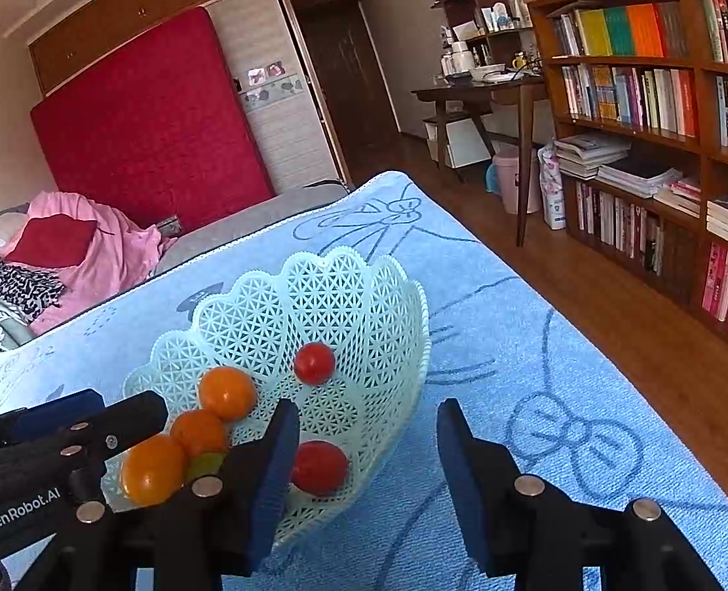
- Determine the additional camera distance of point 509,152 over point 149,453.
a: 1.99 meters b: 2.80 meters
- a
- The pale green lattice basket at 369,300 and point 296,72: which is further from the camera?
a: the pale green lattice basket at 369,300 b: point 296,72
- b
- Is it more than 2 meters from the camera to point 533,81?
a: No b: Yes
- a
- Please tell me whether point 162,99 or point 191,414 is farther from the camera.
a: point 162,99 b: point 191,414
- a
